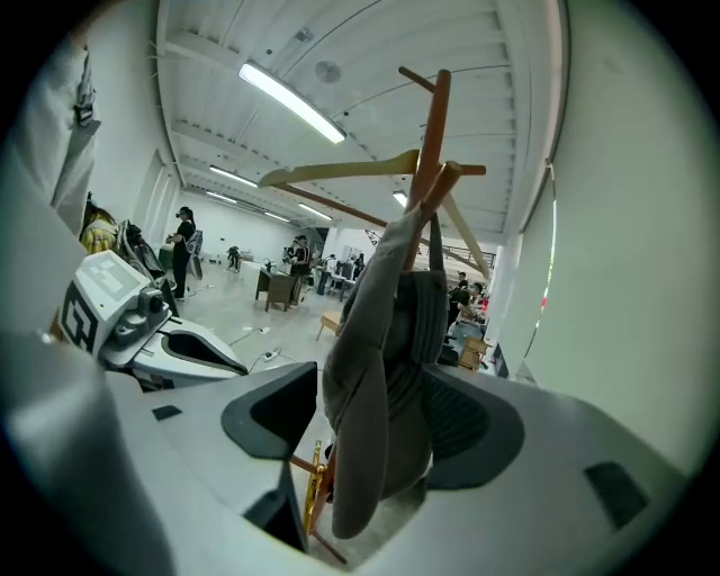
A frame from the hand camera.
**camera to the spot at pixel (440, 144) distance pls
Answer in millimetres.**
209 millimetres

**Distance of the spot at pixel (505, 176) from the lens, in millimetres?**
1589 millimetres

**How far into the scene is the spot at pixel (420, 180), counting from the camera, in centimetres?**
21.5 centimetres

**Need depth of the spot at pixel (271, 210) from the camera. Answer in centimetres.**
486.3 centimetres

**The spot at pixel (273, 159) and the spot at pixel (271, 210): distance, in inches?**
96.5 inches

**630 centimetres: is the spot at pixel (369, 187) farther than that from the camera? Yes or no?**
No

